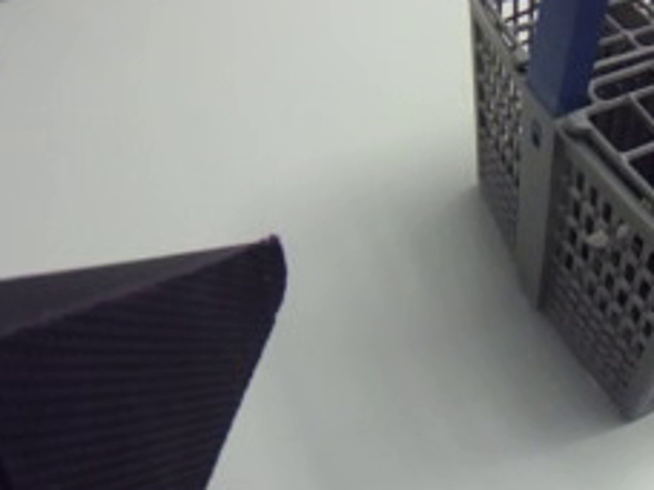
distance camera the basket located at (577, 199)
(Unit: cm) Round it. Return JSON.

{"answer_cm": 19}

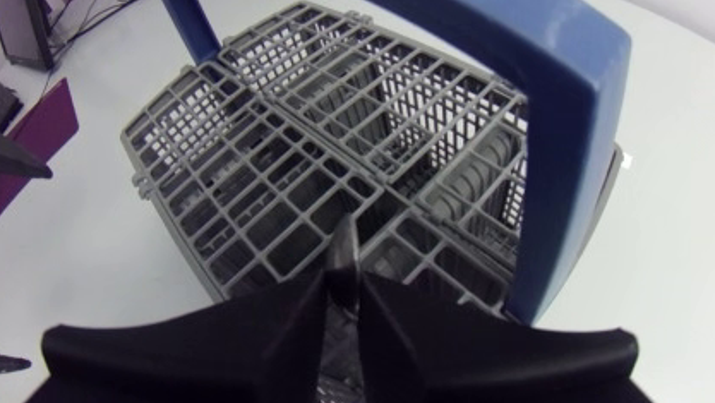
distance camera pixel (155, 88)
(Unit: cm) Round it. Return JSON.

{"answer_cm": 44}

